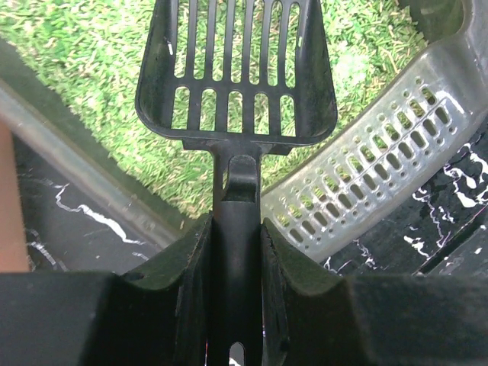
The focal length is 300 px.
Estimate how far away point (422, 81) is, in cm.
18.1
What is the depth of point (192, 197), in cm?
23.7
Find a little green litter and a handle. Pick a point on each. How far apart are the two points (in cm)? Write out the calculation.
Little green litter: pixel (81, 46), depth ≈ 19.3 cm
Handle: pixel (236, 304), depth ≈ 11.5 cm
Gap across the image ≈ 17.0 cm
Depth gap = 19.3 - 11.5 = 7.8 cm
Total distance = √(gap across the image² + depth gap²) = √(17.0² + 7.8²) = 18.7 cm
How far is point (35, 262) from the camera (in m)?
0.27
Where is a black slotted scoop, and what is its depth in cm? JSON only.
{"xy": [234, 320], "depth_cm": 11.3}
